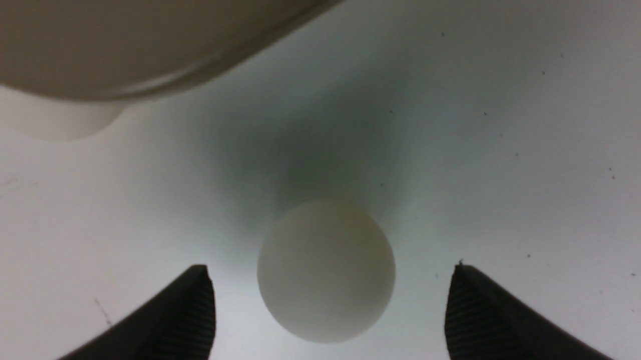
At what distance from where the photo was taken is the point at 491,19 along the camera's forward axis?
0.442 ft

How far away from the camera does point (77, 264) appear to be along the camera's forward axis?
145mm

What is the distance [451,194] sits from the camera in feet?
0.466

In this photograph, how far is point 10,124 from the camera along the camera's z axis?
13.9 centimetres

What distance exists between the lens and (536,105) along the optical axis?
0.454 ft

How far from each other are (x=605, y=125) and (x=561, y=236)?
3.7 cm

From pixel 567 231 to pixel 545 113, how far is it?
3.8 cm

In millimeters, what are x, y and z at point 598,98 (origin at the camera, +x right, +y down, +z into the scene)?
(84, -27, 138)

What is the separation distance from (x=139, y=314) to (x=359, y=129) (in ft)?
0.266

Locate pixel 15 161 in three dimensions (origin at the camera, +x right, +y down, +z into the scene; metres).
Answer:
(-0.095, -0.007, 0.140)

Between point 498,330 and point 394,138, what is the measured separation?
67 millimetres

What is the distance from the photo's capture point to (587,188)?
0.465ft

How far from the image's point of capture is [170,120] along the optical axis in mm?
139

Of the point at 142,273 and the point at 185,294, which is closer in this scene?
the point at 185,294

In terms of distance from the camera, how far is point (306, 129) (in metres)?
0.139

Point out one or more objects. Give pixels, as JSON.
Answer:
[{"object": "white table tennis ball", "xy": [325, 273]}]

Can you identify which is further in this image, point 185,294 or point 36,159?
point 36,159
